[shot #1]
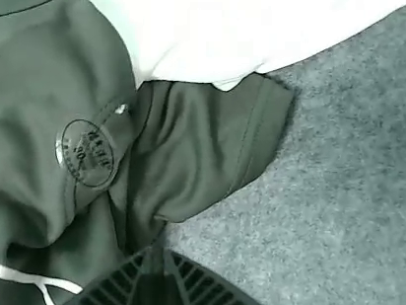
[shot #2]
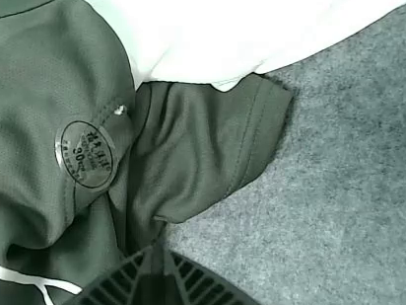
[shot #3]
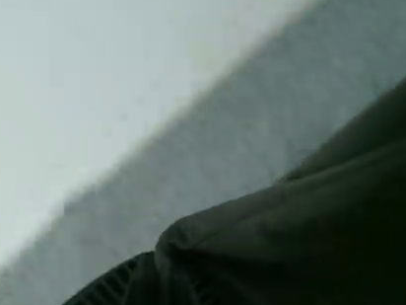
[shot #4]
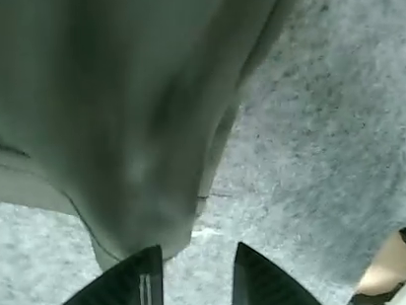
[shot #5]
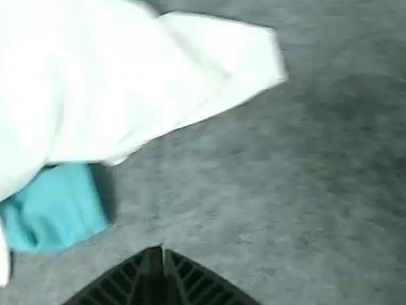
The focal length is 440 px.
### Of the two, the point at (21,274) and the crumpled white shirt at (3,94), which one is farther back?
point at (21,274)

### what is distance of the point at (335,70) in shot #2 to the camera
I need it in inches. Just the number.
9.2

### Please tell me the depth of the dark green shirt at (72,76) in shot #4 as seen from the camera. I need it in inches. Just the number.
5.4

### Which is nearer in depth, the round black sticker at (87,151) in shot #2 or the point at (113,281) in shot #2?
point at (113,281) in shot #2

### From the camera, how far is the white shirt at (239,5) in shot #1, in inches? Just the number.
8.6

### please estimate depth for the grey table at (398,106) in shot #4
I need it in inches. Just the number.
6.8

